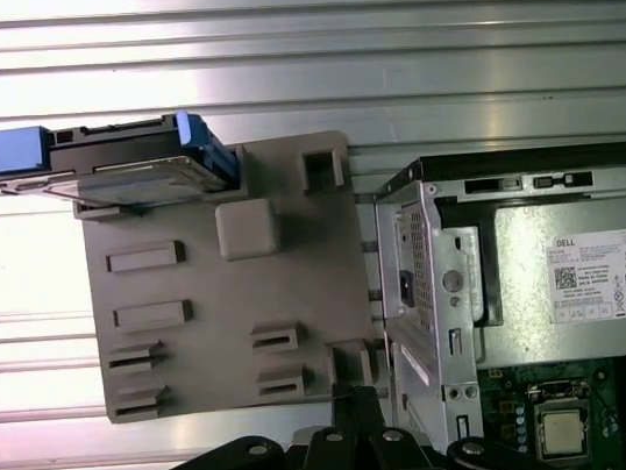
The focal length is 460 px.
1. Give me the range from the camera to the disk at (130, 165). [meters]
About 0.224 m.
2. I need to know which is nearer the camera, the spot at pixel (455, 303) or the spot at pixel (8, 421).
Pretty sure it's the spot at pixel (455, 303).
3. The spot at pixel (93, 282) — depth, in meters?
The camera is 0.368 m from the spot at pixel (93, 282).
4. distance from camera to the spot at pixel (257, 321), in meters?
I'd say 0.368 m.
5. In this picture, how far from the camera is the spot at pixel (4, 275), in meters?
0.378 m.
